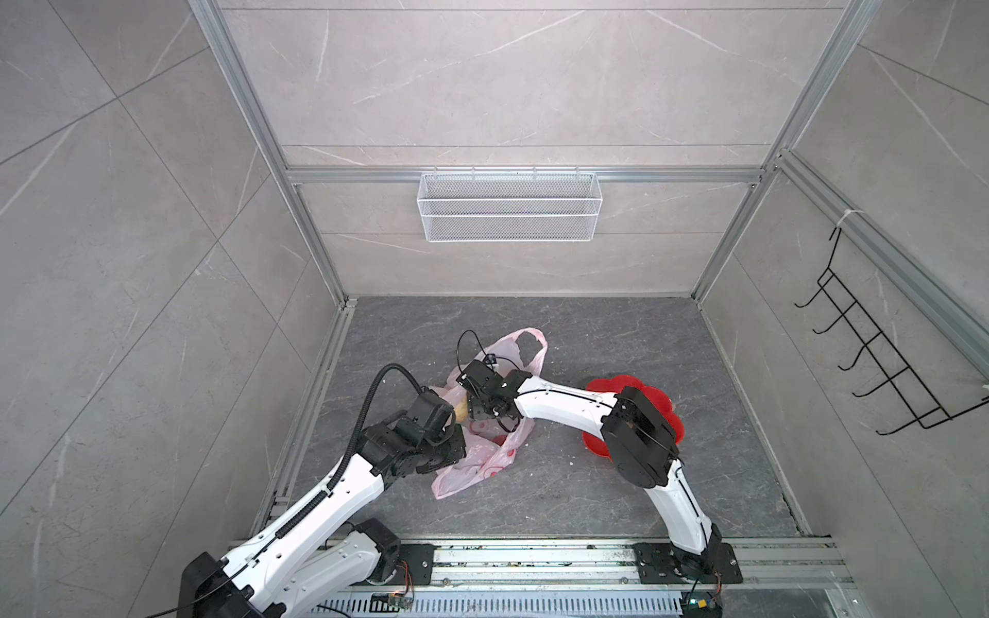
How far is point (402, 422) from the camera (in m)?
0.60
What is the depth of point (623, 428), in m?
0.52
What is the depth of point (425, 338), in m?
1.13
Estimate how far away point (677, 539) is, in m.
0.64
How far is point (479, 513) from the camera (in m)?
0.82
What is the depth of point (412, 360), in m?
1.07
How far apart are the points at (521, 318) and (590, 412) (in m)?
0.64
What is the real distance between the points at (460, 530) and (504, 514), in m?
0.10
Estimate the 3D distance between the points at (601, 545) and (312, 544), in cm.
58.0
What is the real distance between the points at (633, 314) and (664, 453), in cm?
69.8
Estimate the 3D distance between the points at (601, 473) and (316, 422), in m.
0.72
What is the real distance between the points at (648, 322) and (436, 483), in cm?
79.4
